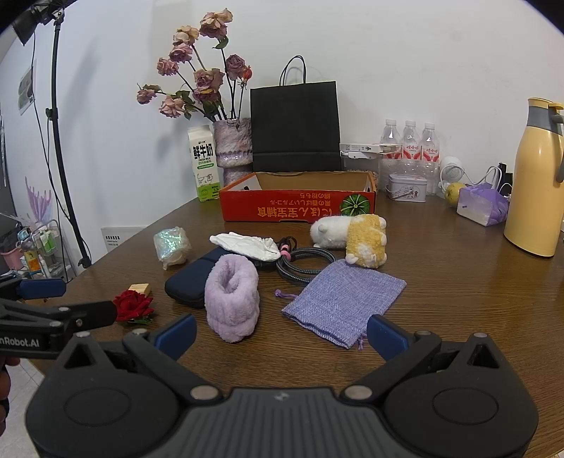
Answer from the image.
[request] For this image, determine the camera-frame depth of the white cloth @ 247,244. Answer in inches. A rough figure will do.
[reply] approx. 15 inches
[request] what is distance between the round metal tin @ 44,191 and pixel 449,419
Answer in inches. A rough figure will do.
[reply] not visible
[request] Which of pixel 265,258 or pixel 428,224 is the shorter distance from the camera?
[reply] pixel 265,258
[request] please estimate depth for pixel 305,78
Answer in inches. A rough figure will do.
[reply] approx. 26 inches
